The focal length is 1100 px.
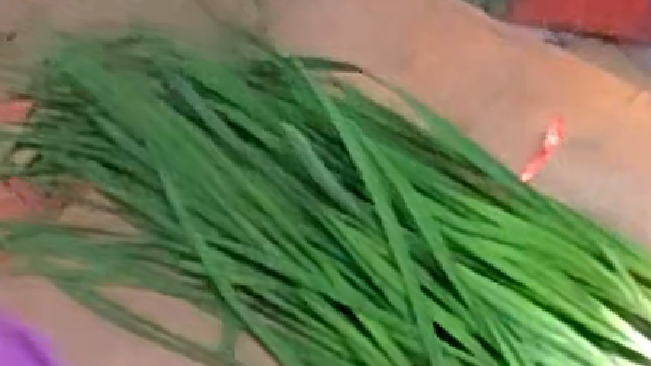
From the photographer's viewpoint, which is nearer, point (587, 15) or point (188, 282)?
point (188, 282)

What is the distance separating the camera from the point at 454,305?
559 millimetres

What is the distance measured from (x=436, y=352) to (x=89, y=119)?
261 mm

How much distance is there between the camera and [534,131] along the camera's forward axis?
68.2 centimetres

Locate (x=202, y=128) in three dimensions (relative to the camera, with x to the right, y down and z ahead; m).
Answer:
(-0.071, -0.031, 0.654)

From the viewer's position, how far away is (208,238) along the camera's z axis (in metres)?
0.612

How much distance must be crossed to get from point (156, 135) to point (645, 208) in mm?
291

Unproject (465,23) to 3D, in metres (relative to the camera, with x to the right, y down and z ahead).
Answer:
(0.095, -0.107, 0.747)

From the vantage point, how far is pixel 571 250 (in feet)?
1.914

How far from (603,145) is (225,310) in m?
0.254

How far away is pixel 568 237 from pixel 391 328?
0.115m

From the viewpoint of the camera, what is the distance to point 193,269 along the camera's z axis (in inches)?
23.87

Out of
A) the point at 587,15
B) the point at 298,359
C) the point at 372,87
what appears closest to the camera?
the point at 298,359

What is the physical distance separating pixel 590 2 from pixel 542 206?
25.29 inches

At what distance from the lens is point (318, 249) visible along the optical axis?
1.943 feet

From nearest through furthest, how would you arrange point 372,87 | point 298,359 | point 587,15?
1. point 298,359
2. point 372,87
3. point 587,15

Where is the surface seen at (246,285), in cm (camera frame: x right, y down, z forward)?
(-4.2, 5.5, 59.3)

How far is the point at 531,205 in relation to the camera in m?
0.606

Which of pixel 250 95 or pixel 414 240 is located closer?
pixel 414 240

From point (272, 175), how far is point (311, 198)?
0.094 feet

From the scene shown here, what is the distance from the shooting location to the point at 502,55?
714 mm

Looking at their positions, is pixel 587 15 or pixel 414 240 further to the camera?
pixel 587 15

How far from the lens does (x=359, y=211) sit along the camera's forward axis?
0.599 m
